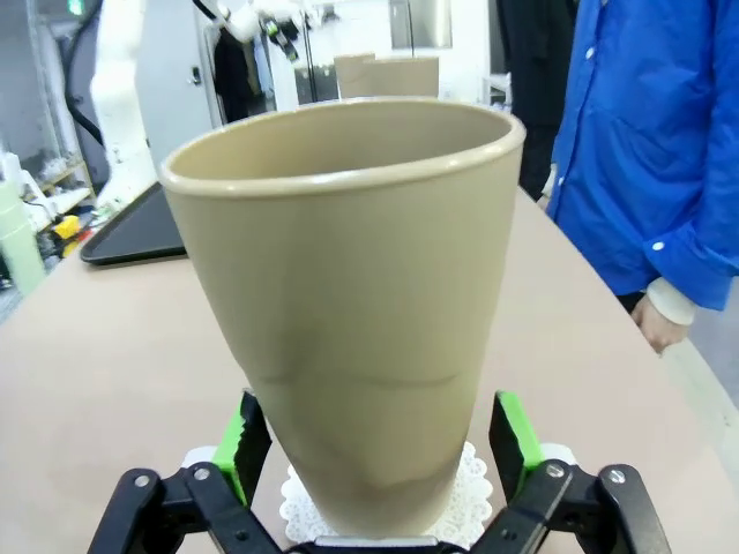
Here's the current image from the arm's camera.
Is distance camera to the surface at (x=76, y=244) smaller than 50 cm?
nope
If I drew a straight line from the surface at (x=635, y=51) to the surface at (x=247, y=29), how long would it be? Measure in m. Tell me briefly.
The distance separating the surface at (x=635, y=51) and the surface at (x=247, y=29) is roughly 1.052 m.
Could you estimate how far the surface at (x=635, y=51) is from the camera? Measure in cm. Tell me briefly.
The camera is separated from the surface at (x=635, y=51) by 39.9 cm.
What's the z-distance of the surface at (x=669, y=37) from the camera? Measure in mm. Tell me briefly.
In this image, the depth of the surface at (x=669, y=37) is roughly 351 mm.
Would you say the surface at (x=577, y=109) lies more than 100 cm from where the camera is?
nope
